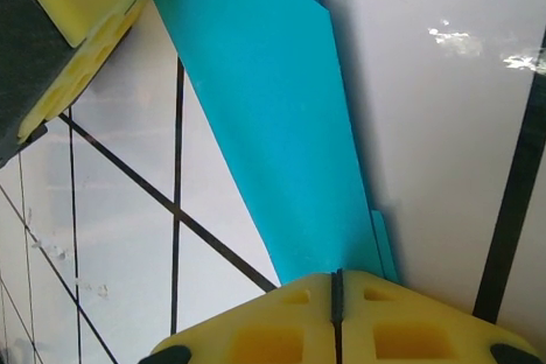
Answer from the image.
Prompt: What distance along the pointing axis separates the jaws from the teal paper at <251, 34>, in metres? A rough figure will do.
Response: Roughly 0.03 metres ahead of the tips.

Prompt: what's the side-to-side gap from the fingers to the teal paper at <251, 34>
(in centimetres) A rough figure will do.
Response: It comes to 2 centimetres left.

